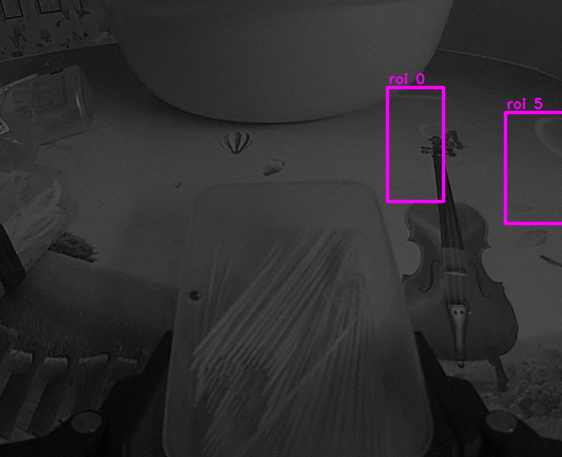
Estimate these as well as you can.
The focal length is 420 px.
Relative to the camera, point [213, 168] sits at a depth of 19.5 cm.
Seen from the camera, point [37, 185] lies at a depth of 15.9 cm.
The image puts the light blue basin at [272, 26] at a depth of 15.3 cm.
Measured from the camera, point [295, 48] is 16.4 cm away.
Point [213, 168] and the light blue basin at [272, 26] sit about 7.2 cm from each other.
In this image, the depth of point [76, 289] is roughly 15.0 cm.
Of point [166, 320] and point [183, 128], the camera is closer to point [166, 320].
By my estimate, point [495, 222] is 16.2 cm from the camera.
